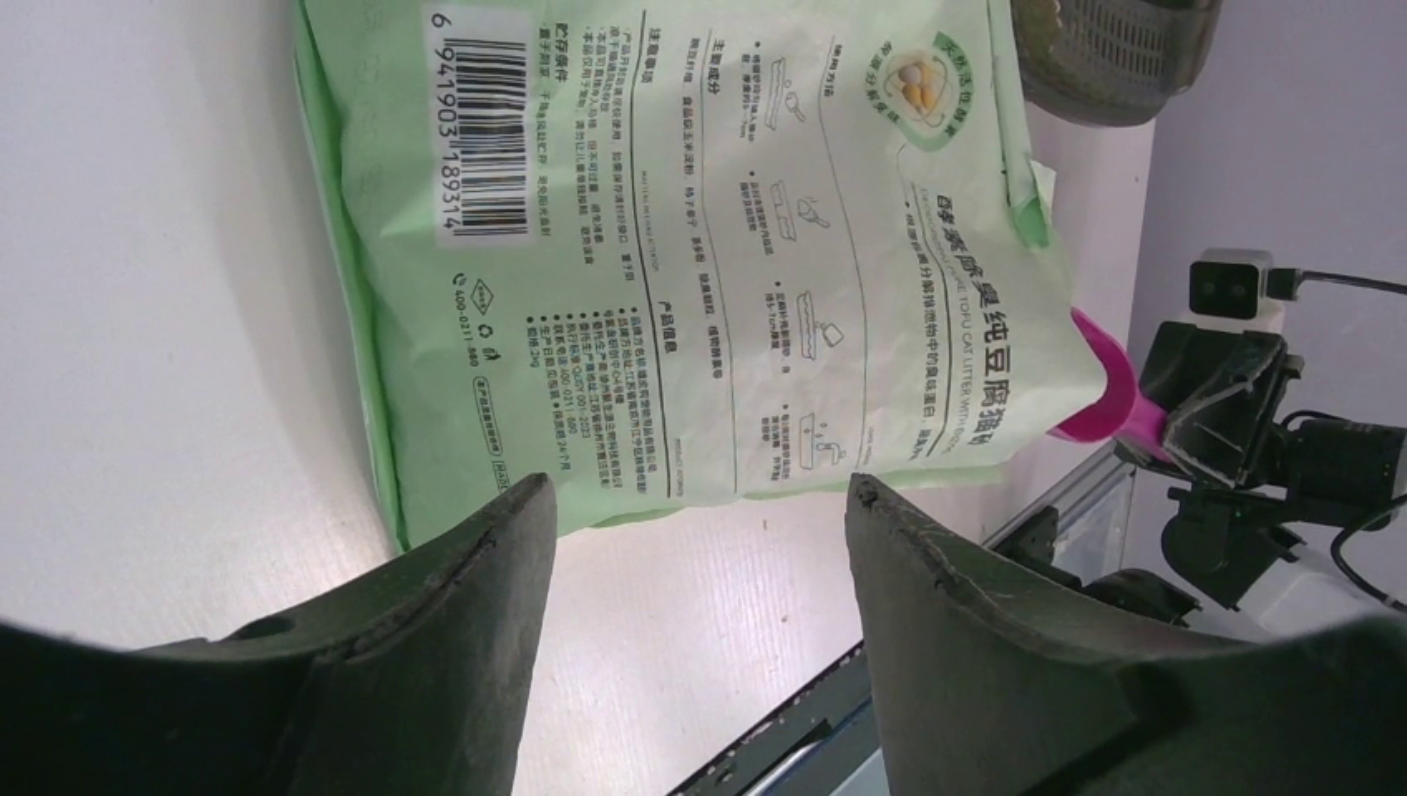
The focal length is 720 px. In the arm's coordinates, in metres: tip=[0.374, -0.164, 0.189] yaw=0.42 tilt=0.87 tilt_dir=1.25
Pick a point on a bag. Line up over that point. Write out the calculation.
Bag: at (705, 272)
Spot straight below the gripper: (473, 376)
Gap right in the picture ≈ 0.085 m
Gap up in the picture ≈ 0.030 m
Picture right, in the arm's axes = (cos(yaw), sin(yaw)) = (cos(0.42), sin(0.42)) = (0.913, 0.408)
Picture up, in the arm's axes = (-sin(yaw), cos(yaw)) = (-0.408, 0.913)
Move = gap right * picture right + gap up * picture up = 0.085 * (0.913, 0.408) + 0.030 * (-0.408, 0.913) = (0.065, 0.062) m
New position = tip + move = (0.374, -0.164) + (0.065, 0.062) = (0.439, -0.102) m
Distance to move = sqrt(0.065^2 + 0.062^2) = 0.090 m
Lined up before moving (within 0.02 m)? 0.090 >= 0.02, so no
